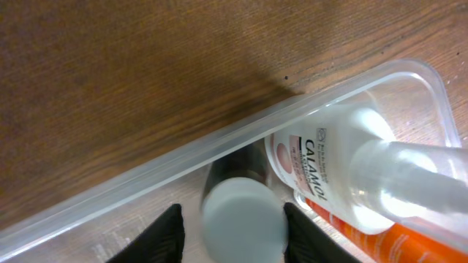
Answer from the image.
To stack the white cap @ 244,229 on top of the white bottle @ 335,158, which way across the picture must the white cap @ 244,229 be moved, left or right?
right
If a robot misplaced the white cap @ 244,229 onto the white bottle @ 335,158's location, which direction in the image fixes it, right or left?
left
